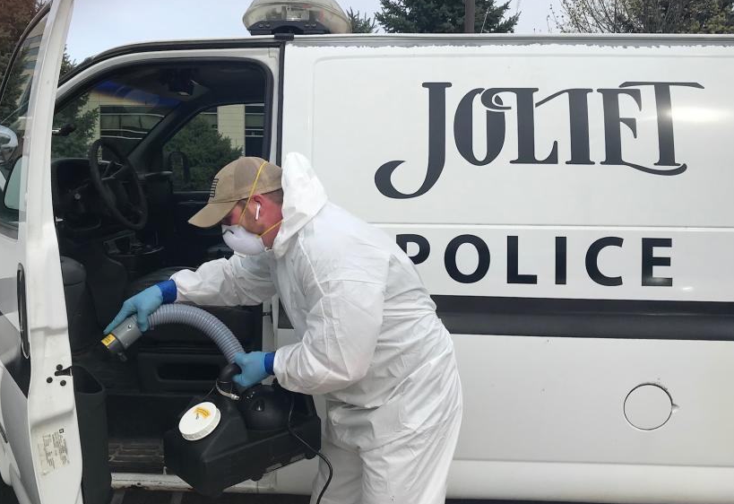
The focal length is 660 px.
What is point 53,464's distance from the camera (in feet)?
5.73

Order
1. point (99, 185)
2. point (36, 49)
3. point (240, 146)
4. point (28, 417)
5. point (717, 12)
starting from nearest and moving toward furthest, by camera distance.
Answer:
point (28, 417) → point (36, 49) → point (99, 185) → point (240, 146) → point (717, 12)

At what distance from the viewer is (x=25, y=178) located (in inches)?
71.6

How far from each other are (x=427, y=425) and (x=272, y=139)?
45.8 inches

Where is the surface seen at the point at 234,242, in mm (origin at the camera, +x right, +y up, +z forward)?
(-415, 29, 2061)

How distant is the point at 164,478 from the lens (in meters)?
2.44

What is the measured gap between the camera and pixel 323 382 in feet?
6.14

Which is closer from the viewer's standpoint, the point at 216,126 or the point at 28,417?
the point at 28,417

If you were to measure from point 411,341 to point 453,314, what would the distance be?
1.18 ft

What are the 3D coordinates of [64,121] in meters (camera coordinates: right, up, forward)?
(-1.53, 0.66, 3.34)

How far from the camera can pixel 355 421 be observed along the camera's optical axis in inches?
81.6

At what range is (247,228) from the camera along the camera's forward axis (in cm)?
204

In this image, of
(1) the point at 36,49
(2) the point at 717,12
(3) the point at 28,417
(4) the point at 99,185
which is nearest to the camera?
(3) the point at 28,417

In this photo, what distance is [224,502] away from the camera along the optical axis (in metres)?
2.97

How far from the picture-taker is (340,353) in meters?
1.84

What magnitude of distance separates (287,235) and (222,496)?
163 cm

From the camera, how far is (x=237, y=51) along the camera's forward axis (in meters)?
2.58

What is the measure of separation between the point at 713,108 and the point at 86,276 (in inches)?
104

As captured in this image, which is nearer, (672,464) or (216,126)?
(672,464)

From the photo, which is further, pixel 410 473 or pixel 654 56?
pixel 654 56

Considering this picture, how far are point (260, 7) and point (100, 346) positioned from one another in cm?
159

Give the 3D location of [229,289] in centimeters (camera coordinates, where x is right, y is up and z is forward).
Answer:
(-50, -14, 240)

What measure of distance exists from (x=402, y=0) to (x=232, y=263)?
18561 mm
